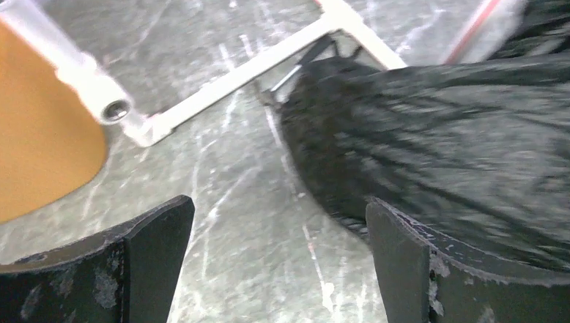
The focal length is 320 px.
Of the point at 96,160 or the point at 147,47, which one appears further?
the point at 147,47

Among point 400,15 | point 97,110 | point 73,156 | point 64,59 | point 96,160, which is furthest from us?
point 400,15

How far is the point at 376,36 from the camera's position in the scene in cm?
53.4

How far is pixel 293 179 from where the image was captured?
44.4 cm

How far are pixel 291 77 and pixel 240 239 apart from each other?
0.26 meters

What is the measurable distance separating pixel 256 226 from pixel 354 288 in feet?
0.49

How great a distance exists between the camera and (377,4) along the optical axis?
1.838ft

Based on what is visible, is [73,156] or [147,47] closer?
[73,156]

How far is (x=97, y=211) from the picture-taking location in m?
0.42

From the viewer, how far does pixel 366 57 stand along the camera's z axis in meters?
0.52

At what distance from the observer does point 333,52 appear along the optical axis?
51.7cm

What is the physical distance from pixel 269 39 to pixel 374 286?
0.41 meters

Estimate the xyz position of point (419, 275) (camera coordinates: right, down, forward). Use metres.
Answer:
(0.038, 0.032, 0.087)

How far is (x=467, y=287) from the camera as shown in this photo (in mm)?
63

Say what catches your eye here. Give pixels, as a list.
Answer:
- bag [450, 155]

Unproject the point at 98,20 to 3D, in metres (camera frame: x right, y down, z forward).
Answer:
(-0.312, -0.235, 0.533)

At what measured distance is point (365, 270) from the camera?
1.325 ft

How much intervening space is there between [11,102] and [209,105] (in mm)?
230
